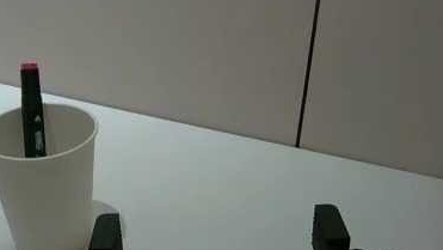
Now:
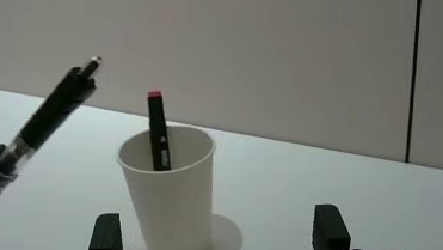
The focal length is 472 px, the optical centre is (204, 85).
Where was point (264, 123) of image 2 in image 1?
[156, 102]
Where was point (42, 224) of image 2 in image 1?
out of view
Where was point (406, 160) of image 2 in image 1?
[297, 145]
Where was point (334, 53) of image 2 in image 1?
[233, 32]
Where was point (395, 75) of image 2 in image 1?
[291, 59]
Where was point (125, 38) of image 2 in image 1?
[4, 1]
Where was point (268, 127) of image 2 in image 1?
[159, 106]
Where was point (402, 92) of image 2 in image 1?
[297, 76]
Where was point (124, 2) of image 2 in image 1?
out of view
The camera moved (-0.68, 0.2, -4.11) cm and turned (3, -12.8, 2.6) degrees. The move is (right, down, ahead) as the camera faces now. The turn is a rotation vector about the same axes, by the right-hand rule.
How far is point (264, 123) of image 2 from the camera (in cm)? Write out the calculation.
Same point in image 1: (156, 102)
Lens distortion: small
With the camera's turn undone = (156, 102) rotated by (-3, 12.8, -2.6) degrees = (263, 127)
Disparity in y = 127 − 123 = 4 px, too small to triangulate
Depth ≈ 64.9 cm
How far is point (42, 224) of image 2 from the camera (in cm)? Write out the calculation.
Same point in image 1: out of view, so can't triangulate
Depth ≈ 52.4 cm
